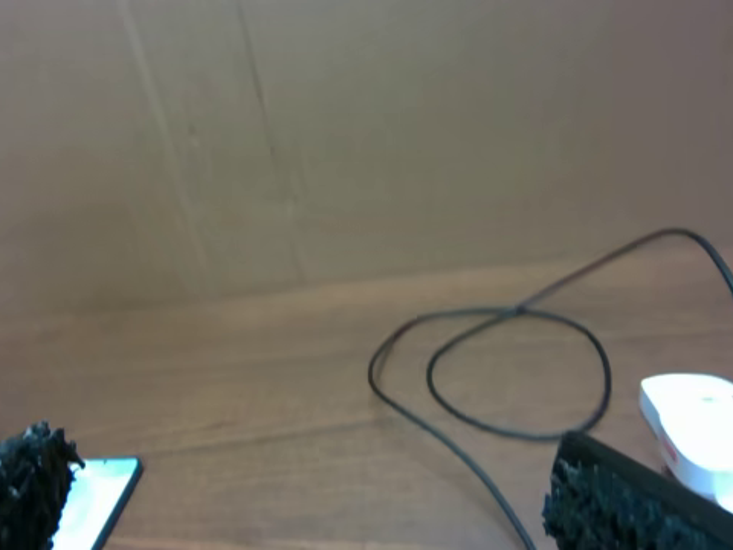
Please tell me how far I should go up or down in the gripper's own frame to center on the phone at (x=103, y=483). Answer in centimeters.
Down 27.4 cm.
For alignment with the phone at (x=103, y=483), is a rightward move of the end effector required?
Nope
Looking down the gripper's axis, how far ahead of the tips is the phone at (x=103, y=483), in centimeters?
Approx. 24.2 cm.
